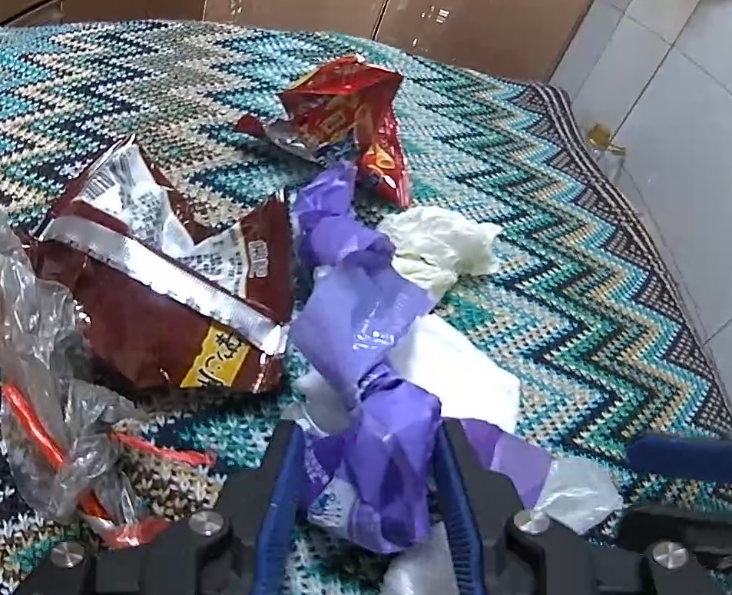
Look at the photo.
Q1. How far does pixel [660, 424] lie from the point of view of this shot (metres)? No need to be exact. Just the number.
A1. 0.21

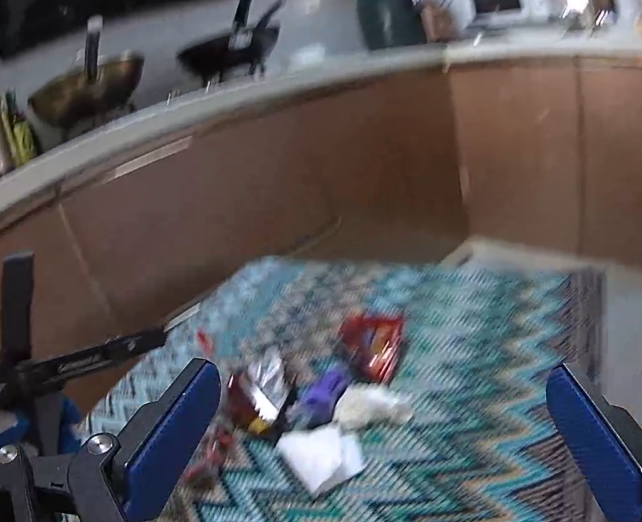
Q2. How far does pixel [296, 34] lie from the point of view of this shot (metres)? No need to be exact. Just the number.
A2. 1.38

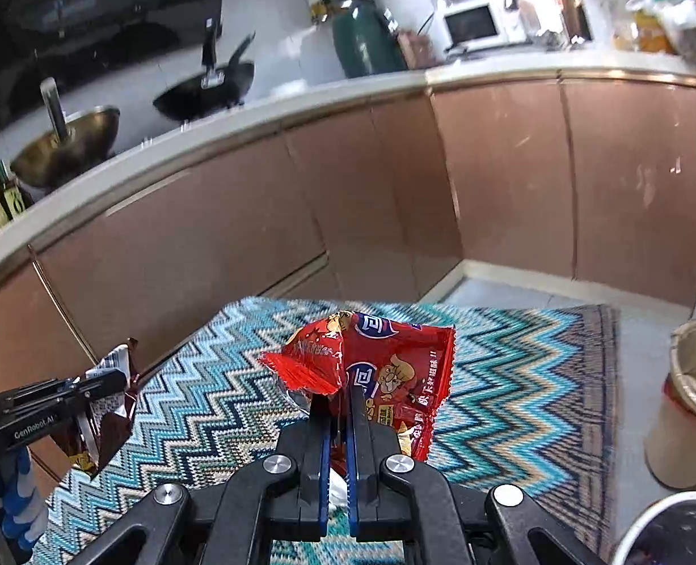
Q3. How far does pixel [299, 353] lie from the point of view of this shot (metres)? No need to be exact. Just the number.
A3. 0.12

